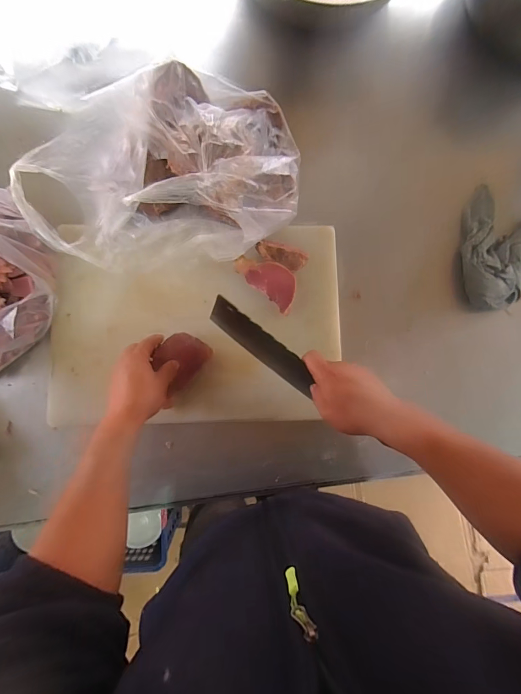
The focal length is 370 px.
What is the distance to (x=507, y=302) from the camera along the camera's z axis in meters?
0.607

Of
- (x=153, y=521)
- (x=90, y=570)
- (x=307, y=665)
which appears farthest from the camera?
(x=153, y=521)

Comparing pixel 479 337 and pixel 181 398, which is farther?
pixel 479 337

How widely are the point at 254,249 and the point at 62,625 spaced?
19.39 inches

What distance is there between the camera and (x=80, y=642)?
28.0 centimetres

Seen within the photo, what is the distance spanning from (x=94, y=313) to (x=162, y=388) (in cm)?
18.6

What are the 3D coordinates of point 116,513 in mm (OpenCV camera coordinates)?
(-153, 177, 399)

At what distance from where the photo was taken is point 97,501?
38.8cm

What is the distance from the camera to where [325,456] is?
586 mm

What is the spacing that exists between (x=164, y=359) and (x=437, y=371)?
0.440 meters

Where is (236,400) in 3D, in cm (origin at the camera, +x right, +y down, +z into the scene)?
(-3.8, 8.2, 58.2)

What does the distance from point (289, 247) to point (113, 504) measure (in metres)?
0.429

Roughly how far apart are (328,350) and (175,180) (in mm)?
330

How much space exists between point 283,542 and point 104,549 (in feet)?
0.575

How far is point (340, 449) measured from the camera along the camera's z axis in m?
0.587

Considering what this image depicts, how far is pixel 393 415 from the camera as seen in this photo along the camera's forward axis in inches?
16.06

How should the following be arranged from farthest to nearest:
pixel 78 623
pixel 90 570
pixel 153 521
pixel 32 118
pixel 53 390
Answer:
pixel 153 521 > pixel 32 118 > pixel 53 390 > pixel 90 570 > pixel 78 623

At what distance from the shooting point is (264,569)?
321 mm

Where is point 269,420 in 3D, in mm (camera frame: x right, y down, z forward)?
(15, 116, 590)

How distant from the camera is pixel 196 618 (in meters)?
0.275

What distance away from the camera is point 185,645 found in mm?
252

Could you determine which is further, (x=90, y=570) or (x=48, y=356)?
(x=48, y=356)

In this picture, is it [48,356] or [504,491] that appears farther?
[48,356]
